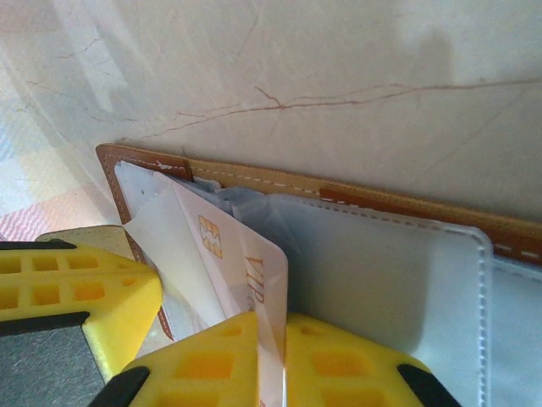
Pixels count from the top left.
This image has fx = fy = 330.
In this image, the depth of the spot at (387, 213) is roughly 6.3 cm.
Between the spot at (344, 187) and the spot at (107, 301), the nearer to the camera turns out to be the spot at (344, 187).
Relative to the camera, the spot at (20, 25) sits at a depth of 13.9 cm.
